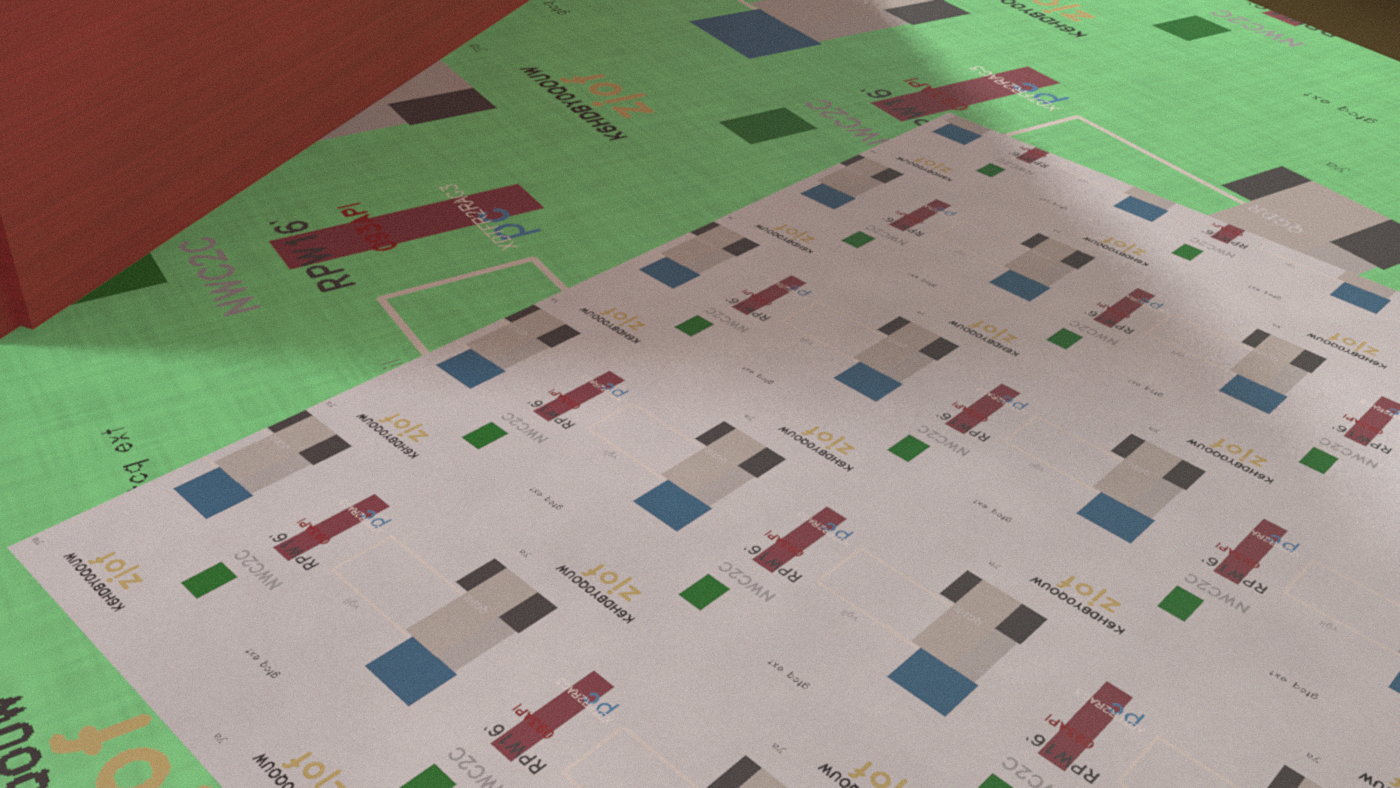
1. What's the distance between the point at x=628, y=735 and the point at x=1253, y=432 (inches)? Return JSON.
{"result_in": 6.3}
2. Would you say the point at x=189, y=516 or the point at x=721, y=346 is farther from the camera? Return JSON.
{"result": "point at x=721, y=346"}
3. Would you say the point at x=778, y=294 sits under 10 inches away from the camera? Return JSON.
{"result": false}
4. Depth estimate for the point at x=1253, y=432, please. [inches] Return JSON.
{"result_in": 11.6}
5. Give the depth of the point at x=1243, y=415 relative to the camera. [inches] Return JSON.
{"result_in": 11.8}
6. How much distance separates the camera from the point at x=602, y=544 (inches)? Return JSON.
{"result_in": 10.0}
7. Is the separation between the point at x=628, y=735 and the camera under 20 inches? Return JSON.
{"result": true}
